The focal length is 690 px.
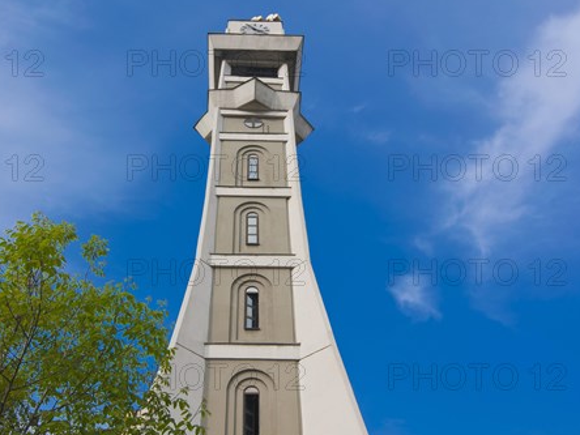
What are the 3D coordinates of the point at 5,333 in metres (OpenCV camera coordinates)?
(-4.88, 2.00, 11.70)

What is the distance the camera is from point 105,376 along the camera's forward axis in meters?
11.9

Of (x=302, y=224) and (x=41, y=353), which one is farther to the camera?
(x=302, y=224)

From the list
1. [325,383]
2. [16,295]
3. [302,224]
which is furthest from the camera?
[302,224]

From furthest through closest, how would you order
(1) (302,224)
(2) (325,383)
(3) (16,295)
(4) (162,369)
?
1. (1) (302,224)
2. (2) (325,383)
3. (4) (162,369)
4. (3) (16,295)

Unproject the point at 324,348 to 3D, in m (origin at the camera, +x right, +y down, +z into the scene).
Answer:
(0.98, 3.72, 19.89)

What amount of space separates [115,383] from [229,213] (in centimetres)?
1261

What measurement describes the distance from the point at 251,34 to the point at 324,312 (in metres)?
16.1

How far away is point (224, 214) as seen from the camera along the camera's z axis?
24.2 meters

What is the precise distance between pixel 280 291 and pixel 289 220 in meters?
3.20

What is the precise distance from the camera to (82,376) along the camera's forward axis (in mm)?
11761

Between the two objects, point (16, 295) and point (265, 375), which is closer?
point (16, 295)

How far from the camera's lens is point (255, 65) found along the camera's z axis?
32.9m

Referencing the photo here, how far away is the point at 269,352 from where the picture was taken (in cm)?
2014

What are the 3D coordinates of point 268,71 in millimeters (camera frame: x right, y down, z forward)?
(-1038, -7033, 33132)

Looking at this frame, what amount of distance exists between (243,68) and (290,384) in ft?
59.0

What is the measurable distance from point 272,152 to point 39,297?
15.9 meters

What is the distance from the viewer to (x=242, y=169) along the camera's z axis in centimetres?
2636

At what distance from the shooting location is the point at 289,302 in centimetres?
2156

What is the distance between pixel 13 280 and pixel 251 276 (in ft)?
36.0

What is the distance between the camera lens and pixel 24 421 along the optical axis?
38.7 ft

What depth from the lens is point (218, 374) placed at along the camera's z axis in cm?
1971
